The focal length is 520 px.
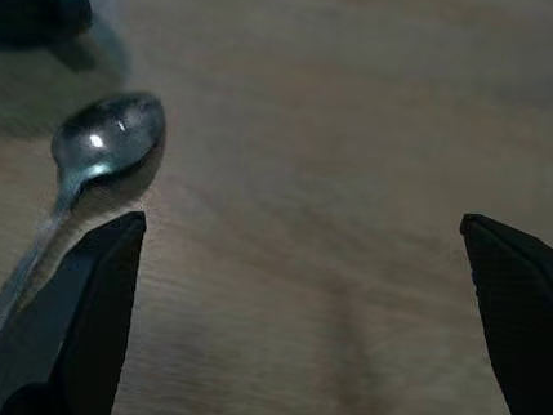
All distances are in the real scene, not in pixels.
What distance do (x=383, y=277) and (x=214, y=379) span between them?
2.77 inches

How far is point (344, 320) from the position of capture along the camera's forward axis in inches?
6.89

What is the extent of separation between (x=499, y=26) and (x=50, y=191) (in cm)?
29.4

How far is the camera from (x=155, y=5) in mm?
297

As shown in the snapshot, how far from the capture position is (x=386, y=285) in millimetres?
187

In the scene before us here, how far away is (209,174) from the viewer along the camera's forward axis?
0.210 metres

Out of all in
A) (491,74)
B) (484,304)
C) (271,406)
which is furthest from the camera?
(491,74)

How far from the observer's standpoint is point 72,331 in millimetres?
68

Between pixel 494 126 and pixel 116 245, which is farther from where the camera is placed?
pixel 494 126

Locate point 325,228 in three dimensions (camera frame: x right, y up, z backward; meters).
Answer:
(0.019, -0.008, -0.200)

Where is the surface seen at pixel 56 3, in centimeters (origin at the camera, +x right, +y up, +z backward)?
(-9.4, 8.7, -20.6)

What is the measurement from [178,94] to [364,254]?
117mm

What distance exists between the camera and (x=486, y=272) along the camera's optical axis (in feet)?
0.323

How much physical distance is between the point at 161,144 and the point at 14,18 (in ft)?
0.285

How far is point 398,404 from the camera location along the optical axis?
6.28 inches

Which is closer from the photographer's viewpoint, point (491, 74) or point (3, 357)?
point (3, 357)

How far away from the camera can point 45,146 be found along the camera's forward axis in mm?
209

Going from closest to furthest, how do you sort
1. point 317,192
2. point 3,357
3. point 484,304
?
1. point 3,357
2. point 484,304
3. point 317,192

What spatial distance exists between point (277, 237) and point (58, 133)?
0.106 m

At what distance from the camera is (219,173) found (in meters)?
0.212

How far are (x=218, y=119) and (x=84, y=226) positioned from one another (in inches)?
3.20

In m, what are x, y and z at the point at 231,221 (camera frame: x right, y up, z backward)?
(-0.017, -0.005, -0.196)
